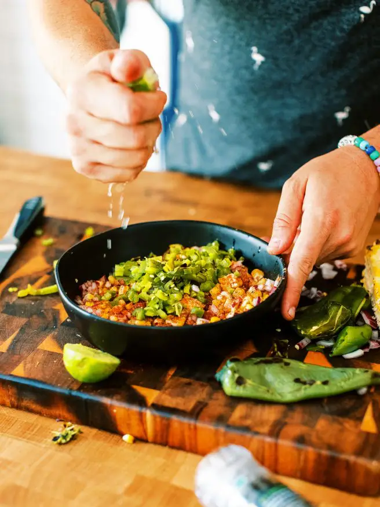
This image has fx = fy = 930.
- please estimate depth for the corn and chile salad
1: 12.6 centimeters 2: 87.6 centimeters 3: 24.0 centimeters 4: 45.9 centimeters
- 2
- Is the squeezed lime half at (88, 363) located more distant from the camera compared to the black skillet?
1: No 2: Yes
- 1
- What's the distance from my viewpoint to the roasted green chile pepper at (321, 319)?
1: 44.6 centimeters 2: 170.3 centimeters 3: 87.1 centimeters 4: 22.8 centimeters
- 3
- Which is nearer in depth, the spot at (263, 170) or the spot at (298, 406)?
1: the spot at (263, 170) 2: the spot at (298, 406)
- 2
- Tell me how far into the scene the spot at (287, 18) sits, measured from the camera.
1: 109.0 centimeters 2: 61.1 centimeters
- 1
